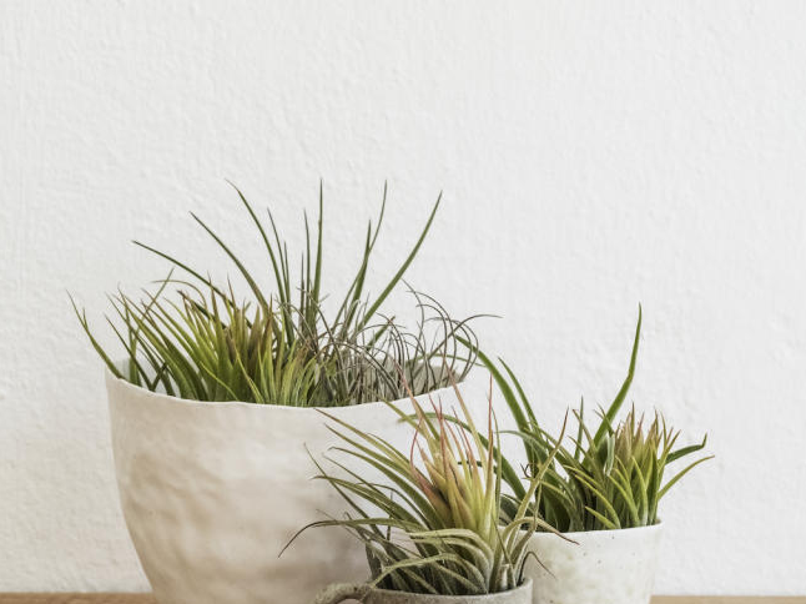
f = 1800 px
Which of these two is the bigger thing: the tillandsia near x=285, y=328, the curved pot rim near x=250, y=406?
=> tillandsia
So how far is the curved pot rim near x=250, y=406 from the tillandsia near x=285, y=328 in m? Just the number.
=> 0.046
